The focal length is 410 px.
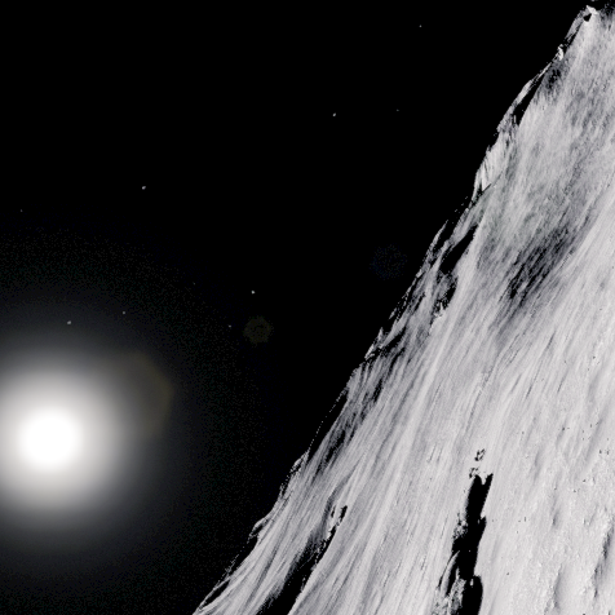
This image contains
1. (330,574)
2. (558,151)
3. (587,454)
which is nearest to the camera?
(587,454)

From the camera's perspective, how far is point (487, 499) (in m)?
12.4

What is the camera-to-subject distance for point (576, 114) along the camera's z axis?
2672 inches

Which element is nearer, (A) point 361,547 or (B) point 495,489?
(B) point 495,489

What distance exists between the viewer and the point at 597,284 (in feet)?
39.4

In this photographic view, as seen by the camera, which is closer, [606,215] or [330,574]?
[606,215]

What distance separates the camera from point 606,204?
24847 mm

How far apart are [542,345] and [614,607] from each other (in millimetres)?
13760

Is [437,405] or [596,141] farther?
[596,141]

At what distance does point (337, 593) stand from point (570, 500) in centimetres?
5494

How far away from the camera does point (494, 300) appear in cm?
4495

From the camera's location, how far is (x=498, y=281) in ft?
177

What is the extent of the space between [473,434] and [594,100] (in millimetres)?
62863

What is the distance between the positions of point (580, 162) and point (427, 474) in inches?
1713

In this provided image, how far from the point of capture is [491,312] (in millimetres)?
40758

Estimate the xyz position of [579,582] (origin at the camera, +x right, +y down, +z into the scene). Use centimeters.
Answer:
(311, 312, 470)

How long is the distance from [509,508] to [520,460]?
152 centimetres

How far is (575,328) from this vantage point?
454 inches

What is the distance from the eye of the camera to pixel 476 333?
41662mm

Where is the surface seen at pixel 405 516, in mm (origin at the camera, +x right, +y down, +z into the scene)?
(8095, 17023, 33915)

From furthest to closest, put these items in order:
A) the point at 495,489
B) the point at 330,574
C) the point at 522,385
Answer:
the point at 330,574 → the point at 522,385 → the point at 495,489

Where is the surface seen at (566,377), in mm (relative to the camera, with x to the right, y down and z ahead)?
(6178, 1663, 9716)

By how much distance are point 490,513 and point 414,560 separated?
1748 centimetres
